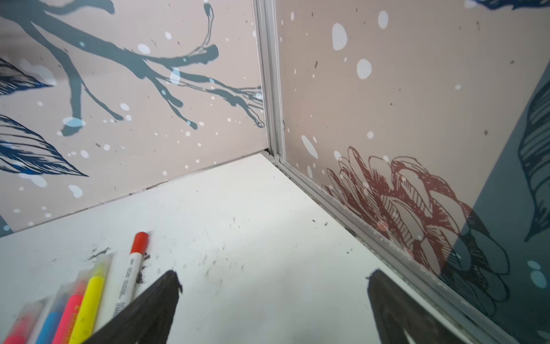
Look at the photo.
Input: What is the depth separation between the spot at pixel (455,41) and the spot at pixel (428,100), the farther of the two (centimeters)?
Output: 3.2 centimetres
Input: The spot at pixel (329,260) vs the spot at pixel (94,117), which is nearer the lens?
Output: The spot at pixel (329,260)
Input: What's the depth of the spot at pixel (89,303) in this frame (centimeters)?
Output: 21.7 centimetres
Input: Tell me the distance between the spot at pixel (89,303) and the spot at pixel (455,41). I need it in centimeters.
Output: 44.5 centimetres
Input: What distance separates the spot at pixel (449,26) from the camera (centimeters)?
Output: 17.0 centimetres
Input: Estimate the camera's range to the spot at pixel (70,308). I need it in centimeters.
Output: 21.5 centimetres
